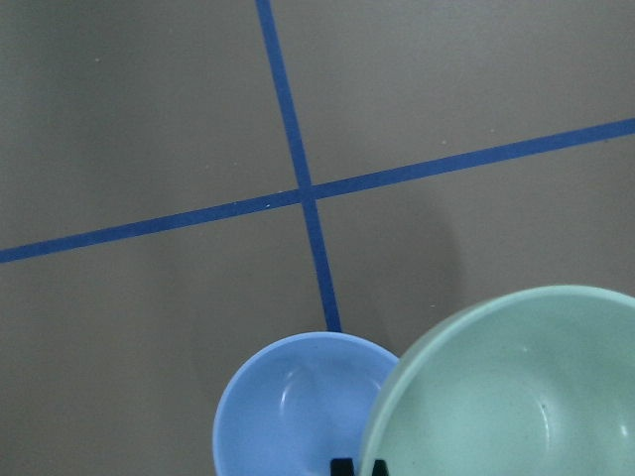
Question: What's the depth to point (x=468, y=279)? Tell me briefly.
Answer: Depth: 302 millimeters.

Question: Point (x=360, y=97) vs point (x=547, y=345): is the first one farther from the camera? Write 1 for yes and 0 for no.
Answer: 1

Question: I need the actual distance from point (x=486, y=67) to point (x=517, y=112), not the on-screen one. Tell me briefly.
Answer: roughly 36 millimeters

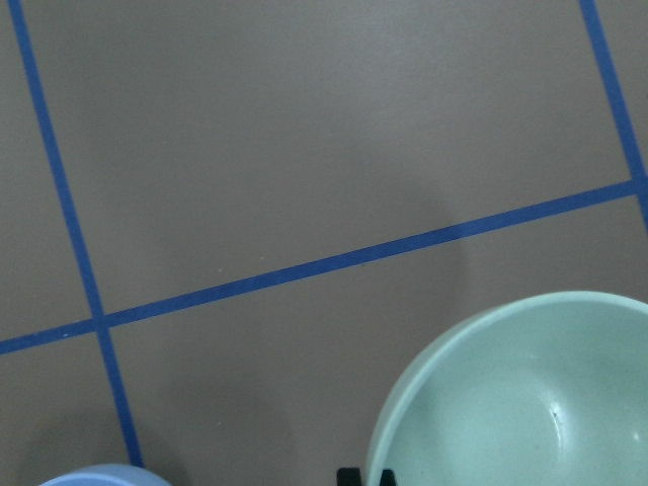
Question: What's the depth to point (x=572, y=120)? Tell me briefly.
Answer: Depth: 317 millimeters.

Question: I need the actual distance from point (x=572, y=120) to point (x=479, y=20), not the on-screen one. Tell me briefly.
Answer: roughly 94 millimeters

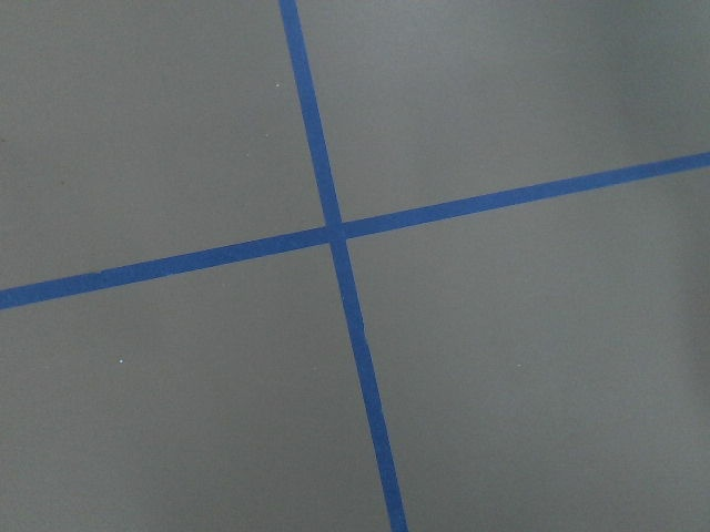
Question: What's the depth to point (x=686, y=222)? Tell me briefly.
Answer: Depth: 362 millimeters.

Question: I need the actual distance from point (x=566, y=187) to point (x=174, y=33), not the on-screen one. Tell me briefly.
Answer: roughly 258 millimeters

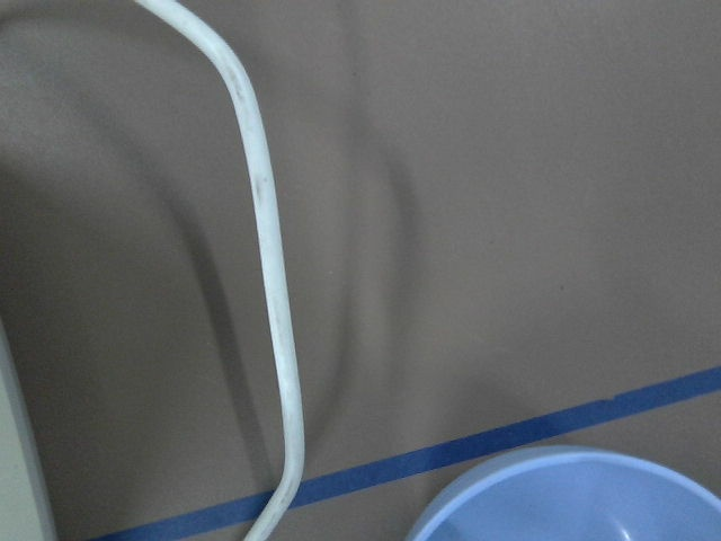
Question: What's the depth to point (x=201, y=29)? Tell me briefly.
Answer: Depth: 180 millimeters.

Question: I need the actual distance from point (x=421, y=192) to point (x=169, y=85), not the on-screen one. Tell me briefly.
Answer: roughly 113 millimeters

